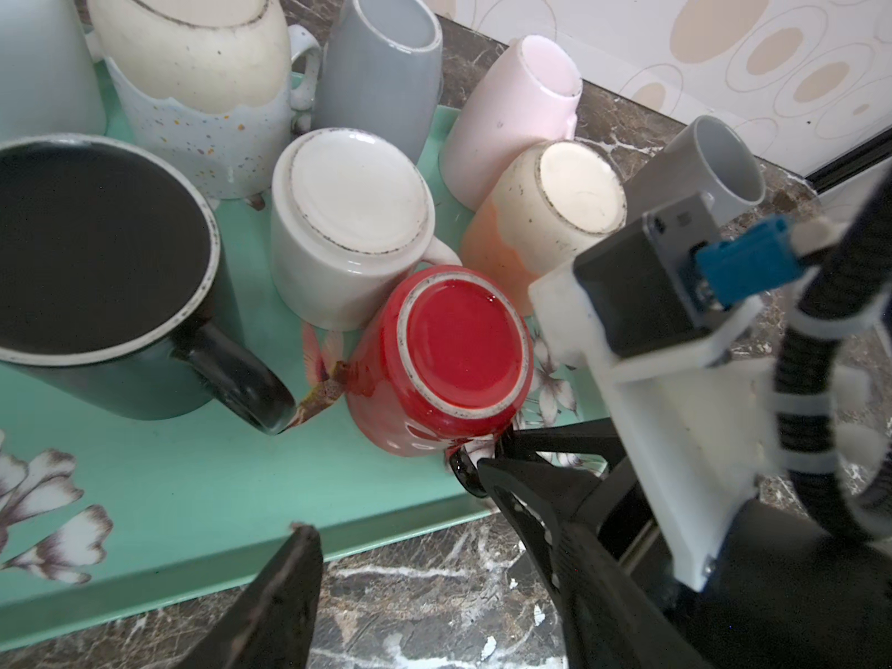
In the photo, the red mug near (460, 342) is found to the right of the gripper.
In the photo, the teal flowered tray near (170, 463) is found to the left of the gripper.
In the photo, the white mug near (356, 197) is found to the left of the gripper.
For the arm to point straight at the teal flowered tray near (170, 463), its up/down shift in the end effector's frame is 0.053 metres down.
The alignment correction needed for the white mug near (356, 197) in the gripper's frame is 0.039 metres left and 0.062 metres up.
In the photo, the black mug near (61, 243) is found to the left of the gripper.
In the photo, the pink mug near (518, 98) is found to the right of the gripper.
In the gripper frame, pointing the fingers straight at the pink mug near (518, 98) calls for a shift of 0.055 metres right and 0.108 metres up.
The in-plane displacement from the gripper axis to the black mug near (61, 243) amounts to 0.122 metres left and 0.058 metres up.
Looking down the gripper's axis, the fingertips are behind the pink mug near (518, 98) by 0.225 metres.
